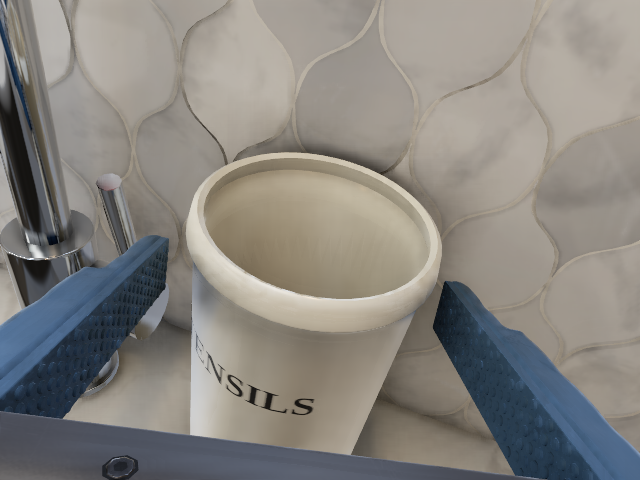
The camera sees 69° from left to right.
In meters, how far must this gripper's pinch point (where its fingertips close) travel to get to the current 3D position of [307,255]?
0.071

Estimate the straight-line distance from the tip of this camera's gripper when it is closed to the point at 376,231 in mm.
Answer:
59

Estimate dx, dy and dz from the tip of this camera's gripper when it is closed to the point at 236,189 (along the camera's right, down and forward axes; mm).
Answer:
(-34, -44, 20)

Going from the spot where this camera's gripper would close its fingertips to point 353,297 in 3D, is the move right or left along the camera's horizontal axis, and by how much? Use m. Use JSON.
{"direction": "right", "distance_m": 0.027}

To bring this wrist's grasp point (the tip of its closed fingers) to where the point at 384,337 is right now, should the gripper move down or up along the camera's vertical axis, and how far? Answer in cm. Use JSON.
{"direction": "down", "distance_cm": 1.9}

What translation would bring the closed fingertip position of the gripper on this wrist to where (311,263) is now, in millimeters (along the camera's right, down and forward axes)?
(1, -5, 74)

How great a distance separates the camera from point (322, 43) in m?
0.219

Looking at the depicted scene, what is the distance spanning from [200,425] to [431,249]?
0.154 meters

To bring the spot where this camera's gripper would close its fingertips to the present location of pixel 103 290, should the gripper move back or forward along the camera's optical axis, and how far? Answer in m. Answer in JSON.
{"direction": "back", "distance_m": 0.066}

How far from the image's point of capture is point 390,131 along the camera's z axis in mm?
233

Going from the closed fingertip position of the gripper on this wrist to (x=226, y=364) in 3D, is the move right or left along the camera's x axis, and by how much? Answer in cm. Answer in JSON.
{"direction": "left", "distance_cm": 3.3}

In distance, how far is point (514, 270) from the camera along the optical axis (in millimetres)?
259

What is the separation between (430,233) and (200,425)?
0.516 feet

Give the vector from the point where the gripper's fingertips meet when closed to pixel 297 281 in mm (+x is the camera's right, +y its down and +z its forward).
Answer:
(-8, 6, 84)

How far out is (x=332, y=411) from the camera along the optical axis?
20.6 cm

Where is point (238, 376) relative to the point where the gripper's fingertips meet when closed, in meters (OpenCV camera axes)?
(-0.028, 0.038, -0.012)

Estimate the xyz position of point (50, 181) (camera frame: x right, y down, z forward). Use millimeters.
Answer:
(-133, -29, 228)

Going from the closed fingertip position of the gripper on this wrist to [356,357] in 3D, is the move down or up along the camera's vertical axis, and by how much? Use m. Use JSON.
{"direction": "down", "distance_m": 0.027}

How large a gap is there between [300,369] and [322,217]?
0.101m

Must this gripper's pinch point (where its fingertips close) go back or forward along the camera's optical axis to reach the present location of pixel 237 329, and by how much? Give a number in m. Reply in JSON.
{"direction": "back", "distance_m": 0.029}
